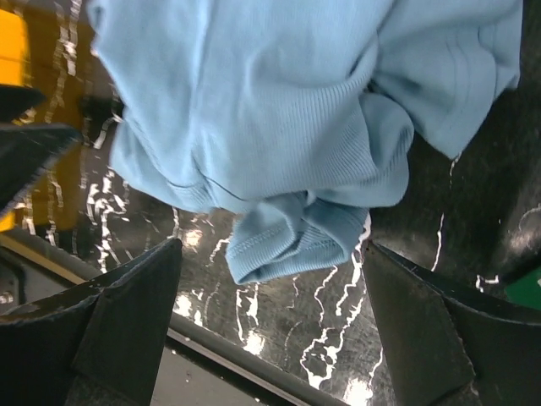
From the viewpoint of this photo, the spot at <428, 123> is 6 inches away.
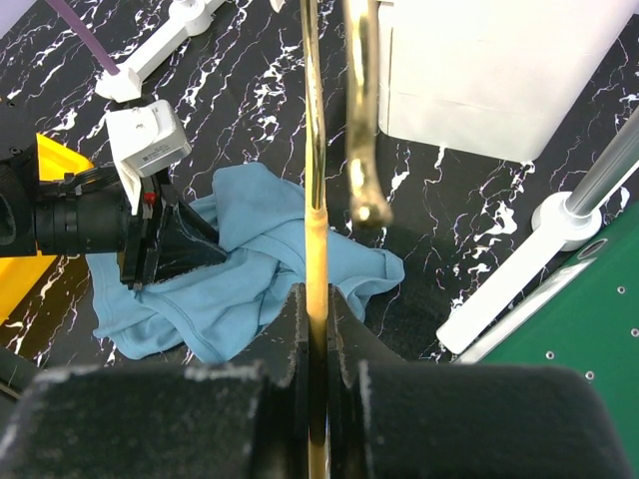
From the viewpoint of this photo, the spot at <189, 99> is 22 inches away.
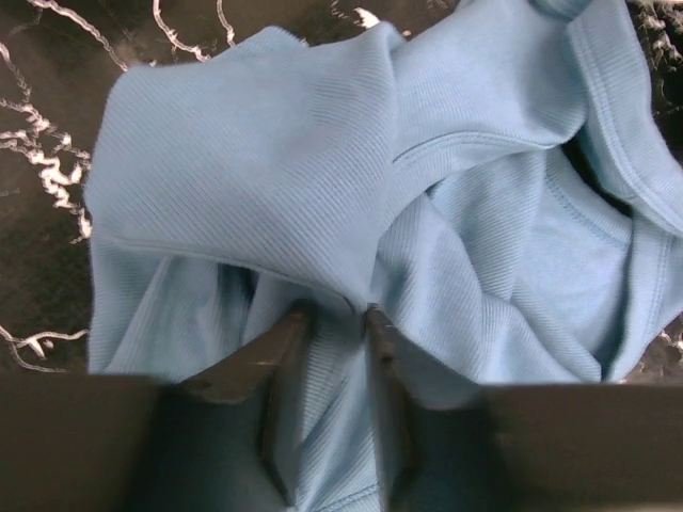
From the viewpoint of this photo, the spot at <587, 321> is 8 inches away.
